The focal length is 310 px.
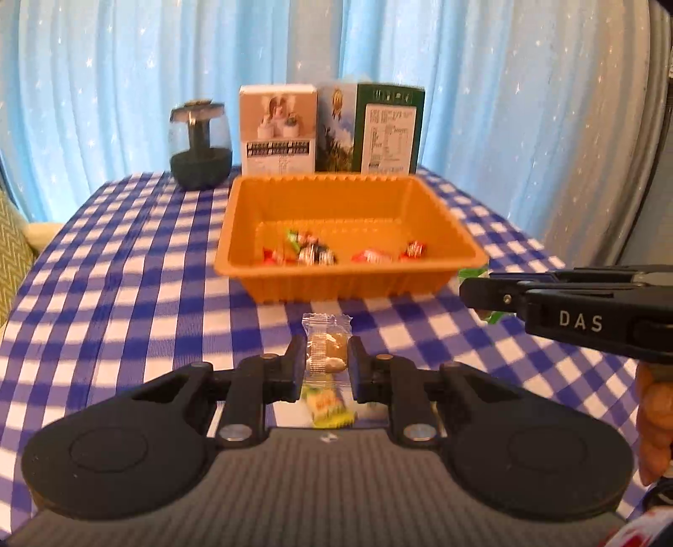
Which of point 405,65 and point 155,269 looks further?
point 405,65

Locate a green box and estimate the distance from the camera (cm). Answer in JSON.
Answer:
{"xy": [387, 128], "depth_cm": 47.0}

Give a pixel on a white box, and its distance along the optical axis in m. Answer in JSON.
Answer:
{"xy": [278, 128], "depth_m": 0.503}

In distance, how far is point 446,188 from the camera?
0.61 m

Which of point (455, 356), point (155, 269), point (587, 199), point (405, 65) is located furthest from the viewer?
point (587, 199)

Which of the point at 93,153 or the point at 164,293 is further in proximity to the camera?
the point at 93,153

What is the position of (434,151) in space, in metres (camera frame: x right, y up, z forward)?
(0.316, 0.343, 0.858)

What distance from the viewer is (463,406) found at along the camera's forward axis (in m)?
0.07

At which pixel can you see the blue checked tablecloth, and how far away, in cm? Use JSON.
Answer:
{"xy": [126, 261], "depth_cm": 35.8}

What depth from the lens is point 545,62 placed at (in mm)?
612

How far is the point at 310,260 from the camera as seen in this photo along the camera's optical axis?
0.34 m

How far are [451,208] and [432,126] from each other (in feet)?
1.39

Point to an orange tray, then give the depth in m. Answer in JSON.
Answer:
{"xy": [261, 236], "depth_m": 0.420}

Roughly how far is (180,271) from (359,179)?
0.899 ft

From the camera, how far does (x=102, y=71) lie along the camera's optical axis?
61.0 cm

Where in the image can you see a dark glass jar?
(201,145)

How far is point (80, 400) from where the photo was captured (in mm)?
198

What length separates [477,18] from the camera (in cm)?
58.6

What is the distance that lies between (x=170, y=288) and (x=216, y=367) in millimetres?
129

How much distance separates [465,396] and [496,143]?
0.95 metres

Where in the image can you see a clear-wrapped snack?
(326, 351)

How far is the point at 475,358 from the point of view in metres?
0.28

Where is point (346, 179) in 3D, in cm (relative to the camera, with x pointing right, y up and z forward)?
(2.7, 12.4, 43.7)
